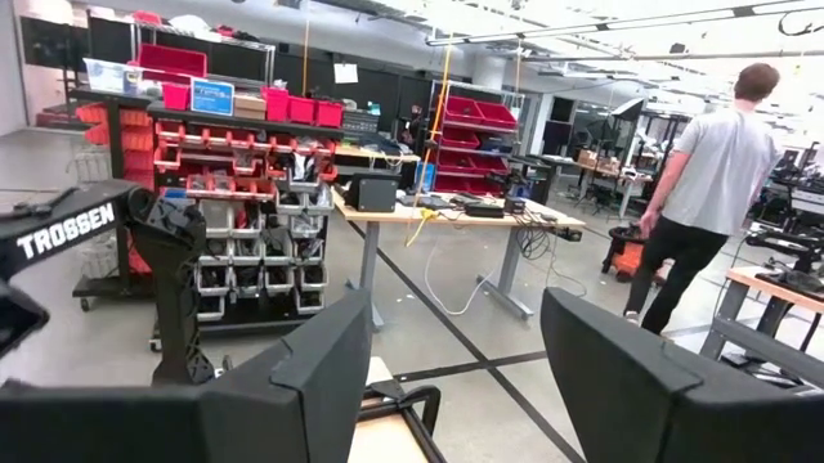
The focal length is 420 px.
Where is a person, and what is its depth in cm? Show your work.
Location: (702, 205)
Edge pixels: (664, 173), (744, 218)
Apparent span = sqrt((744 - 664)**2 + (218 - 173)**2) = 92 px
True span ~ 51.8 cm
Distance = focal length * true span / apparent span = 420 * 51.8 / 92 = 236.5 cm
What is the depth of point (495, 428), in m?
2.00
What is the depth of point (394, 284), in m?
3.38
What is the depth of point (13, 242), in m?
0.34
